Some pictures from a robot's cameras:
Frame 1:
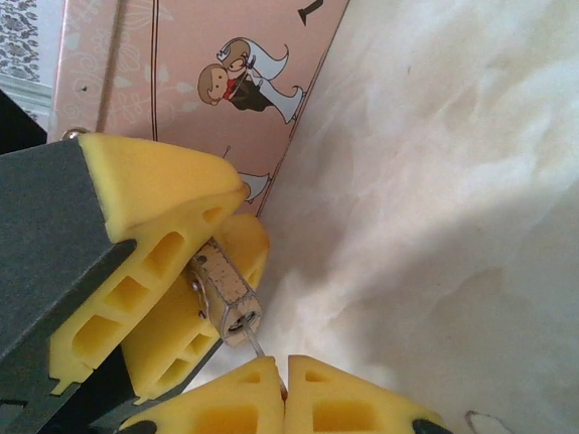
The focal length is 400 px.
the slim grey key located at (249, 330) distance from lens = 10.6 cm
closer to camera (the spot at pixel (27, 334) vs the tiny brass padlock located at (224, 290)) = the spot at pixel (27, 334)
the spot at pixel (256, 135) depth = 15.4 cm
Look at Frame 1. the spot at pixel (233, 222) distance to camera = 11.8 cm
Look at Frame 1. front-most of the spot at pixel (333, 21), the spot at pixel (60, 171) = the spot at pixel (60, 171)
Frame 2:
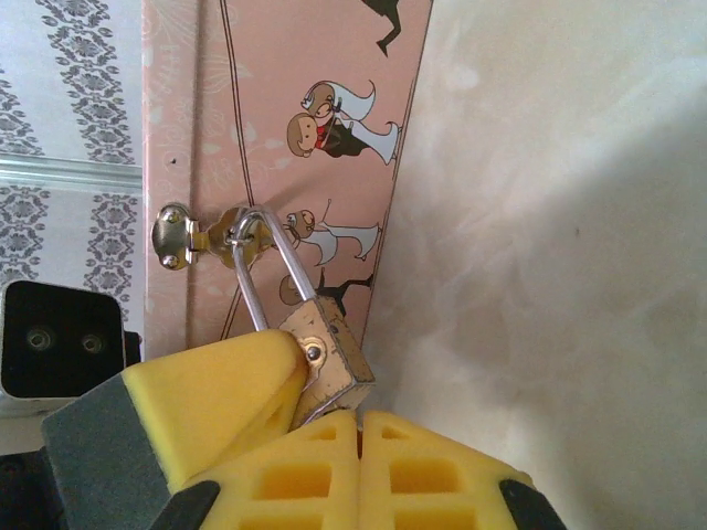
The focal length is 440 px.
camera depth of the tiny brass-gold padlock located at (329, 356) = 10.2 cm
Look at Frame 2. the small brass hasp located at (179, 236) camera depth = 13.8 cm
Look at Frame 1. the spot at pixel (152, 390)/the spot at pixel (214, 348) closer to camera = the spot at pixel (152, 390)
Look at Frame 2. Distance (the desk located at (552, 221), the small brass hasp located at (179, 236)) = 10.8 cm
